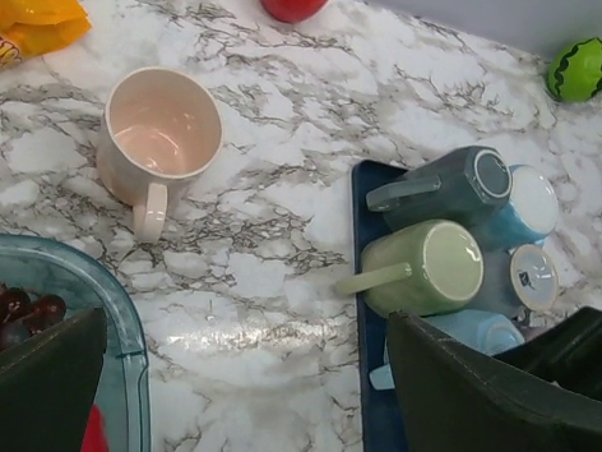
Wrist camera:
Q1. Distance of the point at (195, 405) from the lens? [millimeters] Number only.
A1. 397

Q2. In this image, which is closer: the point at (308, 227) or the point at (573, 418)?
A2. point at (573, 418)

Q3. Which of the point at (306, 344) and the point at (130, 190) is at the greater distance from the camera?
A3. point at (306, 344)

Q4. Is the point at (140, 423) more in the foreground than the point at (58, 434)? (Y/N)
A4. N

Q5. I'd like to know the distance between the point at (306, 344) and the point at (58, 434). [millimeters] Number only.
A5. 363

Q6. Taking depth into account, what's the distance between the point at (130, 190) and the point at (308, 227)? [millimeters] Number only.
A6. 185

